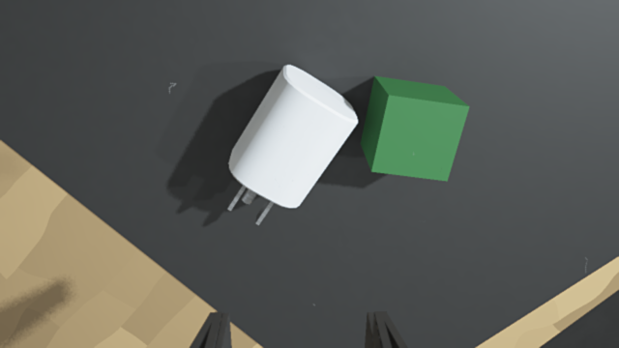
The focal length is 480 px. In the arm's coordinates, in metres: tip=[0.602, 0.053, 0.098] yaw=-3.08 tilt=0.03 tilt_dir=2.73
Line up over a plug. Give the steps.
Plug: pixel (289, 140)
Going straight down, the gripper lands at: (293, 178)
Gap right in the picture ~ -0.001 m
Gap up in the picture ~ 0.014 m
Picture right, in the arm's axes = (cos(yaw), sin(yaw)) = (cos(-3.08), sin(-3.08)) = (-0.998, -0.062)
Picture up, in the arm's axes = (-sin(yaw), cos(yaw)) = (0.062, -0.998)
Move = gap right * picture right + gap up * picture up = -0.001 * (-0.998, -0.062) + 0.014 * (0.062, -0.998) = (0.002, -0.014) m
Target = tip + move = (0.602, 0.053) + (0.002, -0.014) = (0.604, 0.039) m
Distance to move = sqrt(0.002**2 + (-0.014)**2) = 0.014 m
Lined up to begin with (within 0.02 m)? 0.014 < 0.02, so yes
